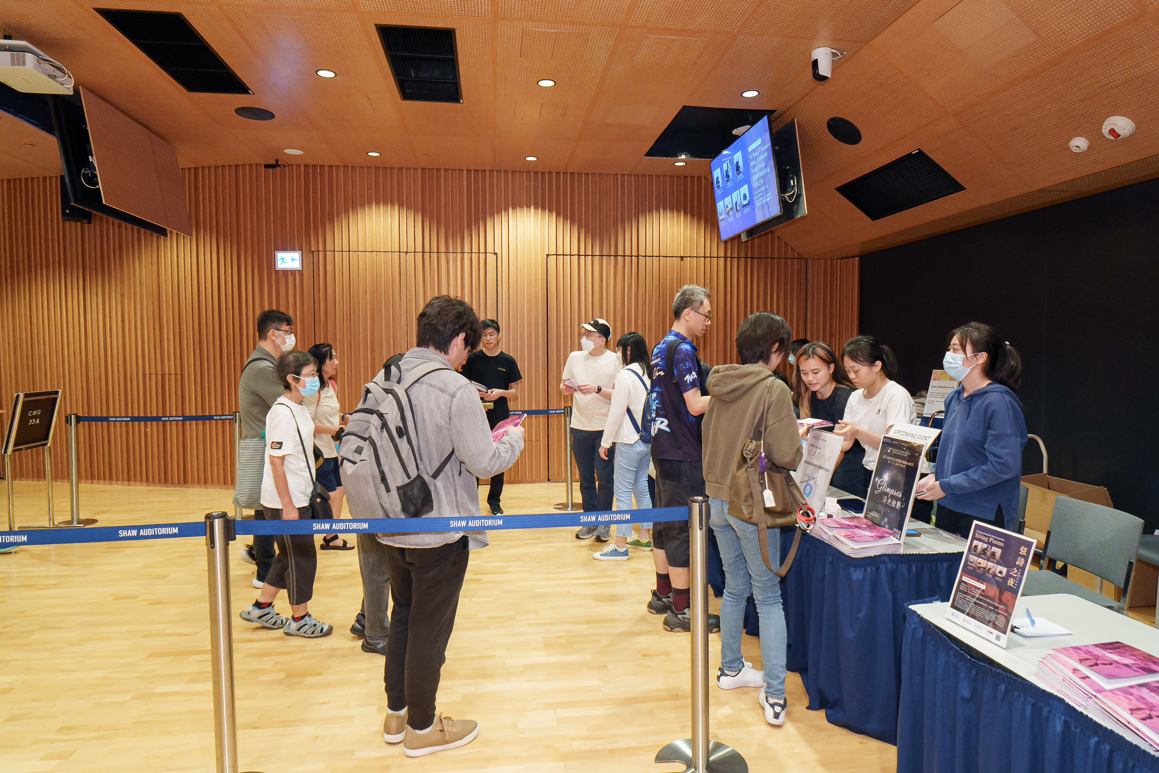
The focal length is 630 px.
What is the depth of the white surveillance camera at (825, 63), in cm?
461.3
